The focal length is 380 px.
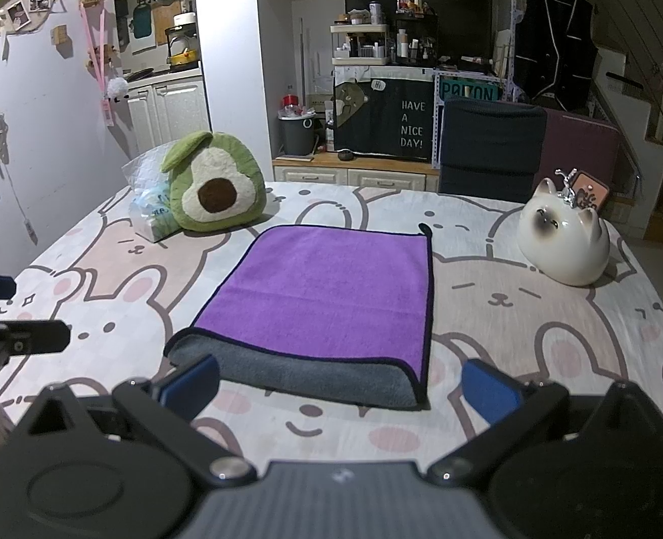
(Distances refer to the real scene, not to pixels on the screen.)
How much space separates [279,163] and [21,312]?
2.06 meters

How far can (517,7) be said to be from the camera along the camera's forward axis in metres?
1.43

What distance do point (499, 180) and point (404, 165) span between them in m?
1.03

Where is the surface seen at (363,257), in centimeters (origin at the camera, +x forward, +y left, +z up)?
(56.9, -4.9, 1.8)

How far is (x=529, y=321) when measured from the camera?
0.44m

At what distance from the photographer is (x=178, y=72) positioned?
2.18 m

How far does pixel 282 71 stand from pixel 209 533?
2619 millimetres

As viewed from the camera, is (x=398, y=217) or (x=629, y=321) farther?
(x=398, y=217)

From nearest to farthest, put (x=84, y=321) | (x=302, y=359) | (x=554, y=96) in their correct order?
1. (x=302, y=359)
2. (x=84, y=321)
3. (x=554, y=96)

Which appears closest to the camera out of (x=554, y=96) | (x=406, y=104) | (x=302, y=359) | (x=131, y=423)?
(x=131, y=423)

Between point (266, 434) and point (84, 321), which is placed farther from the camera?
point (84, 321)

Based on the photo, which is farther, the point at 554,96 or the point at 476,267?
the point at 554,96

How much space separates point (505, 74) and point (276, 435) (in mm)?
2150

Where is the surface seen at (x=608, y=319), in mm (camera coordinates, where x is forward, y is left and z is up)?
(426, -394, -71)

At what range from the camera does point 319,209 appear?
713mm

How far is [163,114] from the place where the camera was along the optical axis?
7.802ft

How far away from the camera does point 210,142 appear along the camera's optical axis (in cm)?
63.5

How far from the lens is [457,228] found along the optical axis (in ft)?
2.08

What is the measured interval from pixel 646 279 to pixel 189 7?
2.99 metres

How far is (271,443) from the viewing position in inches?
13.11

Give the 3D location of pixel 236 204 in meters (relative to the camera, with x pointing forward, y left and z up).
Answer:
(0.642, 0.168, 0.115)

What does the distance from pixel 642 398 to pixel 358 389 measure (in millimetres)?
319

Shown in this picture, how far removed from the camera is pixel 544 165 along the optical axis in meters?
1.67
